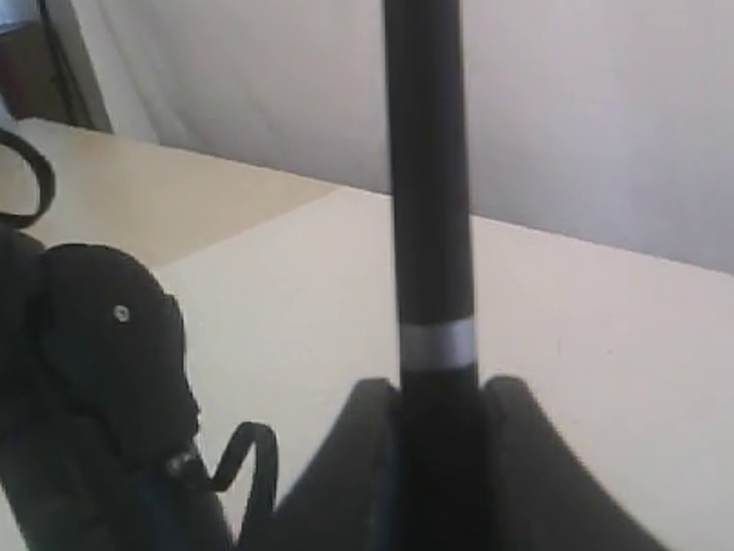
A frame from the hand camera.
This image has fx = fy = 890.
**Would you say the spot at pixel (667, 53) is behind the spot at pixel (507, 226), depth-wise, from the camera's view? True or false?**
false

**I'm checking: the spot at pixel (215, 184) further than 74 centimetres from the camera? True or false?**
true

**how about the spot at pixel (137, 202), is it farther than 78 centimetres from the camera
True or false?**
true

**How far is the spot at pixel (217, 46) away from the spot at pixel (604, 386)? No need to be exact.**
Estimated: 116 centimetres.

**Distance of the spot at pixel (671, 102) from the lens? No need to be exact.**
About 78 centimetres.

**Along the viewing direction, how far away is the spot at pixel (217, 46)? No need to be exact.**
Maybe 158 centimetres.

